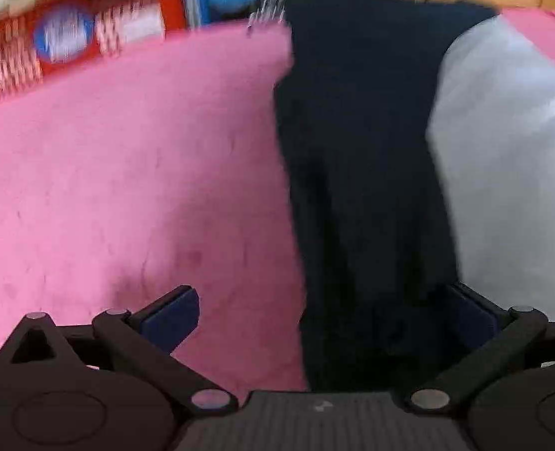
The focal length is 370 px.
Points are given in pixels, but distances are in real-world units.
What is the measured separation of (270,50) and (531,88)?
0.278 meters

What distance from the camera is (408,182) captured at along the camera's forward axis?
0.138m

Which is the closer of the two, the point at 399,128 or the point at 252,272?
the point at 399,128

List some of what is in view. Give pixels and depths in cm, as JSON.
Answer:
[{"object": "pink blanket", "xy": [113, 186], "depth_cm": 23.8}]

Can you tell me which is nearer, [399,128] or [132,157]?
[399,128]

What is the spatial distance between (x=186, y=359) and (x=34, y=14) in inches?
20.53

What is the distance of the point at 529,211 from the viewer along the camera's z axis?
125 mm

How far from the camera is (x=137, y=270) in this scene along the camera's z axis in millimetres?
186

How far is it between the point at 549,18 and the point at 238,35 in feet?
1.698

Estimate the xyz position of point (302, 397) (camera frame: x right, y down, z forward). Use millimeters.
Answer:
(4, 31, 63)

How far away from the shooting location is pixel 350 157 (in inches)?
5.80

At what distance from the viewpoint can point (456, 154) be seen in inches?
5.50

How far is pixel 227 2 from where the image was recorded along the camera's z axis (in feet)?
1.299

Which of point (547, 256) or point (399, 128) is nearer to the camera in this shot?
point (547, 256)

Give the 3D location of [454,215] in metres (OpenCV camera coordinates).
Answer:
(0.067, -0.003, 0.131)

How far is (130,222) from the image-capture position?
0.212 metres

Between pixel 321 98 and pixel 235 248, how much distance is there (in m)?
0.085

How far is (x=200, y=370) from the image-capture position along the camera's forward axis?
147 millimetres
